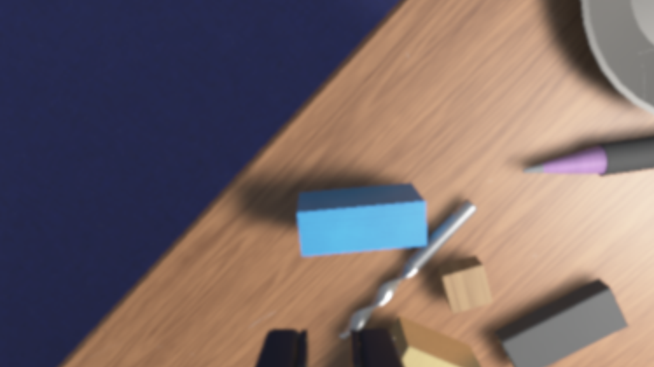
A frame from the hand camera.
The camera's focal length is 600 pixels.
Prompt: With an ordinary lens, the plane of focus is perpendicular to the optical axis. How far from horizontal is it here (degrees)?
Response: 12

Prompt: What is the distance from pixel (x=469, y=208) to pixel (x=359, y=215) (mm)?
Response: 73

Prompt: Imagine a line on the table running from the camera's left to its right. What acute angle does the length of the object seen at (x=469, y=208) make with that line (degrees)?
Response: 48

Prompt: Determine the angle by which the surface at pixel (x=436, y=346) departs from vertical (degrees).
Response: 0

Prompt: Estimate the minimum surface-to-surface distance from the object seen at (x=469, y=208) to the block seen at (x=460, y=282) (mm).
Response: 9

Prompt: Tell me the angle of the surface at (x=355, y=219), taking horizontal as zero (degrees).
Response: 0

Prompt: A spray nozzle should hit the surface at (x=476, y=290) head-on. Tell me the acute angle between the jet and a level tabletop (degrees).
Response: 90

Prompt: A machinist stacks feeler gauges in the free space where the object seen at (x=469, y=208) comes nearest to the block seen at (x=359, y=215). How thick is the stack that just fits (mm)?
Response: 12

